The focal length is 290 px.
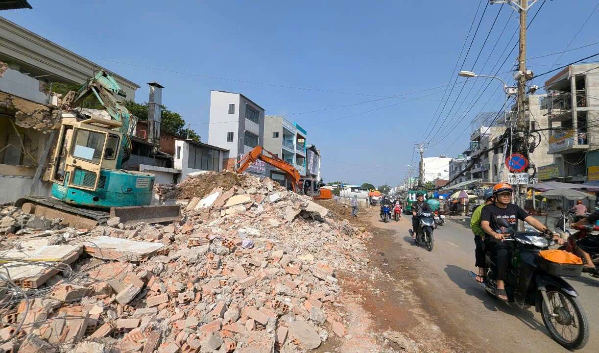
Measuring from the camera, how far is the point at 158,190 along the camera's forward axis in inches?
636

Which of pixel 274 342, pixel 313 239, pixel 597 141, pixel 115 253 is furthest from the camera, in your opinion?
pixel 597 141

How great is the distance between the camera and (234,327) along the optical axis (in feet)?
10.4

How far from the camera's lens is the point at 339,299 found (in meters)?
4.34

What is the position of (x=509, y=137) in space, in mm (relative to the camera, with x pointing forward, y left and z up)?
(12125, -8880, 1650)

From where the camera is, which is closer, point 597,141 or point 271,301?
point 271,301

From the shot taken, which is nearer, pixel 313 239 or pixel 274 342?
pixel 274 342

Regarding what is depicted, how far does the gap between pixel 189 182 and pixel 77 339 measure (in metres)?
13.4

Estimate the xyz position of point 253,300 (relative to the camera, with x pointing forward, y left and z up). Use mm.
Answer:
(3746, 596, -1619)

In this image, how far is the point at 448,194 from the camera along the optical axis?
3375 centimetres

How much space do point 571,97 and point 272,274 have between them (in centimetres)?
2898

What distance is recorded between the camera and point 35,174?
1065 centimetres

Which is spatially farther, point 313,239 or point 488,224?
point 313,239

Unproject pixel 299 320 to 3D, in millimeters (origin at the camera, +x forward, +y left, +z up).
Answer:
(3420, 6, -1723)

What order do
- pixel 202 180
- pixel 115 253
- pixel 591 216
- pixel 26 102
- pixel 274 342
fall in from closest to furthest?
pixel 274 342, pixel 115 253, pixel 591 216, pixel 26 102, pixel 202 180

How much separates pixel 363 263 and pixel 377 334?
3.24 metres

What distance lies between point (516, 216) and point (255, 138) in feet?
102

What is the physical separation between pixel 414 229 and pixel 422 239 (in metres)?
0.68

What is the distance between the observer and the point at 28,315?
2875 millimetres

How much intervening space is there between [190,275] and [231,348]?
1591 millimetres

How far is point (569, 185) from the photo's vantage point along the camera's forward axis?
48.6 ft

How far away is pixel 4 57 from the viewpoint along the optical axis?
15.8 m

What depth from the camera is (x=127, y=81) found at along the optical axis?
76.2 feet
